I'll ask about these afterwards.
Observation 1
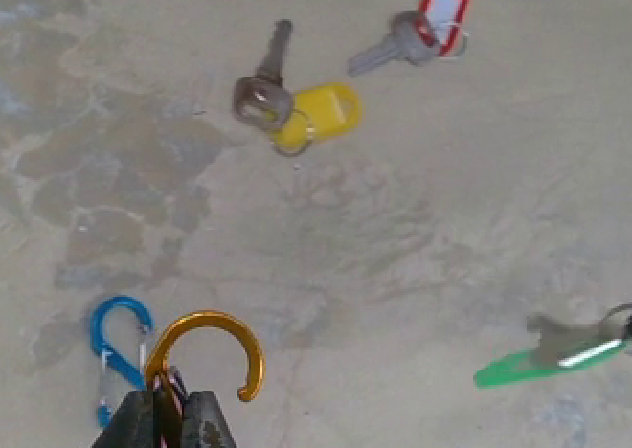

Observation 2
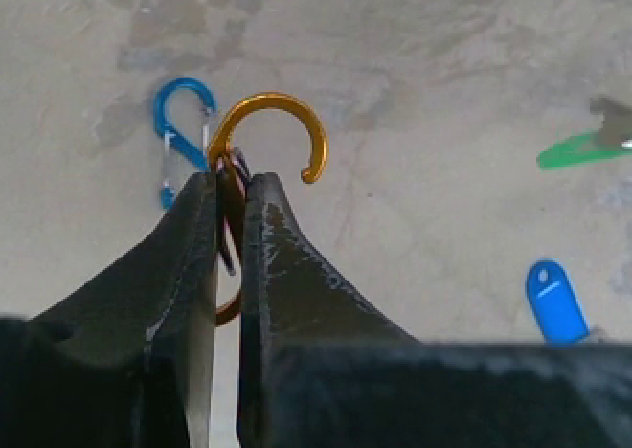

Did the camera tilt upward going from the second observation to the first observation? yes
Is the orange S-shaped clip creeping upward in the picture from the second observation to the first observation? no
